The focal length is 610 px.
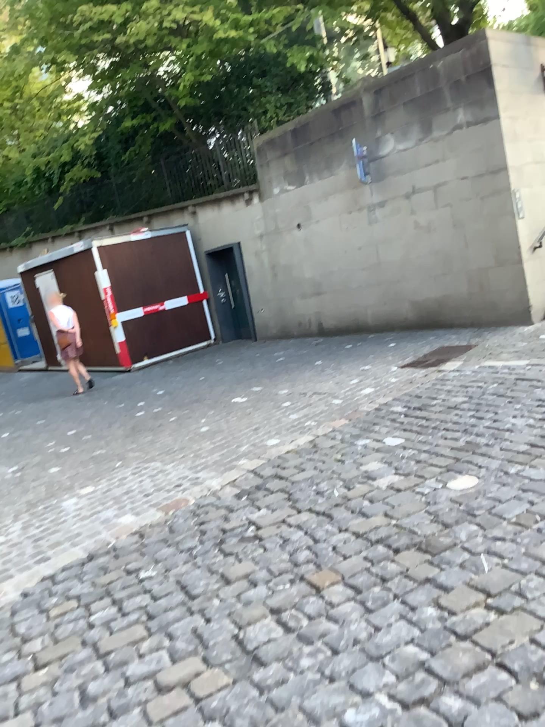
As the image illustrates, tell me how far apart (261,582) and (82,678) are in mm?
822

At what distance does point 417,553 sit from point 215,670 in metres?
1.00

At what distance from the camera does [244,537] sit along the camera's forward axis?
325 centimetres

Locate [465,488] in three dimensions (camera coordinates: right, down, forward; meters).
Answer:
(1.03, 0.70, 3.20)

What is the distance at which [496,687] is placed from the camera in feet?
5.83

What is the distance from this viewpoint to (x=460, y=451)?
3.77 m

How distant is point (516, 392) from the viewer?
473 centimetres

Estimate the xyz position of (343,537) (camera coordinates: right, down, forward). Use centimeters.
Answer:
(35, 89, 297)

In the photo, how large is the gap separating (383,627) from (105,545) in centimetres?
193

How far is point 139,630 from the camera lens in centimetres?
251

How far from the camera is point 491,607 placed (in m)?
2.14

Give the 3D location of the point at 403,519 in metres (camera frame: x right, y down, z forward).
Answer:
(0.66, 0.82, 3.01)

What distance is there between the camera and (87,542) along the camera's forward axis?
3625mm

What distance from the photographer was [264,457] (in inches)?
180

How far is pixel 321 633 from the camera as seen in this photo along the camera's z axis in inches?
87.8

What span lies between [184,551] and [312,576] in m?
0.87
